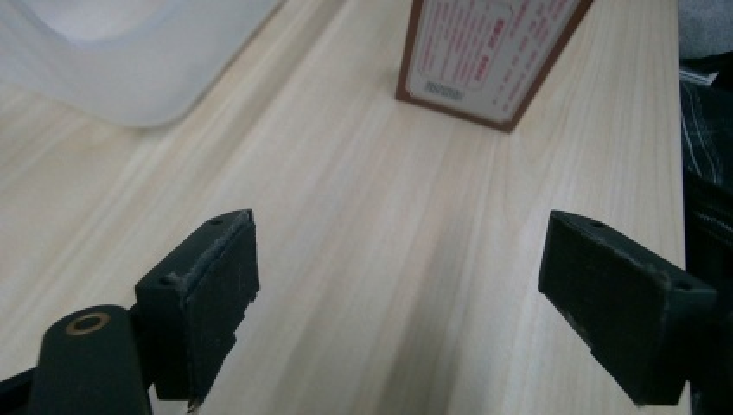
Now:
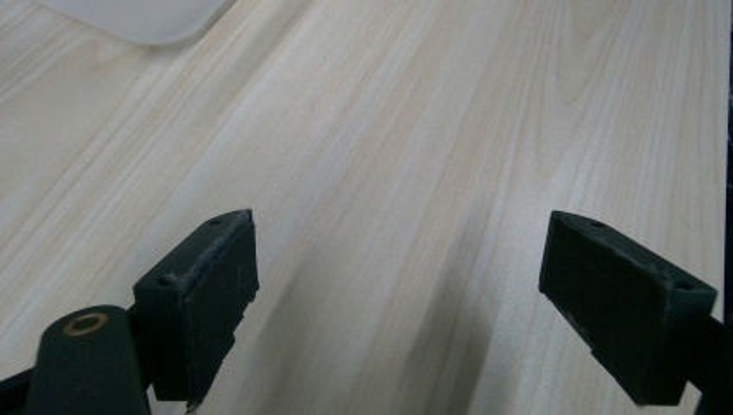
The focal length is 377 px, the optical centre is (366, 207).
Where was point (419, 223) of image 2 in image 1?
[394, 287]
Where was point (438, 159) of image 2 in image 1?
[411, 223]
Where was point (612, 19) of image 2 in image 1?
[570, 79]
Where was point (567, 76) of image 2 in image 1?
[530, 135]
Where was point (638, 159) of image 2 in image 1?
[600, 212]
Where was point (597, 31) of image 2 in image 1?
[556, 91]
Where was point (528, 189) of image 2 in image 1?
[497, 247]
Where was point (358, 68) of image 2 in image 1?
[335, 138]
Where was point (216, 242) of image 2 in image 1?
on the gripper
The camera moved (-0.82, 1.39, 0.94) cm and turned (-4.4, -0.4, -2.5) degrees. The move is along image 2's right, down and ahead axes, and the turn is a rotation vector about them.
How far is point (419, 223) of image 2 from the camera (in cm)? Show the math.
Match in image 1: (394, 287)
Lens distortion: small
Without the rotation = (394, 287) rotated by (4.4, 0.4, 2.5) degrees = (393, 258)
Disparity in y = 258 - 223 = 35 px
Pixels from centre = 258 - 207 = 51 px
Depth = (focal length · move down - pixels from centre · move ahead) / disparity = (377 · 1.39 - 51 · 0.94) / 35 = (524.03 - 47.94) / 35 = 476.09 / 35 = 13.6 cm
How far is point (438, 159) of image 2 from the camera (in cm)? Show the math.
Match in image 1: (411, 223)
Lens distortion: small
Without the rotation = (411, 223) rotated by (4.4, 0.4, 2.5) degrees = (414, 196)
Disparity in y = 196 - 159 = 37 px
Pixels from centre = 196 - 207 = -11 px
Depth = (focal length · move down - pixels from centre · move ahead) / disparity = (377 · 1.39 - (-11) · 0.94) / 37 = (524.03 - (-10.34)) / 37 = 534.37 / 37 = 14.4 cm
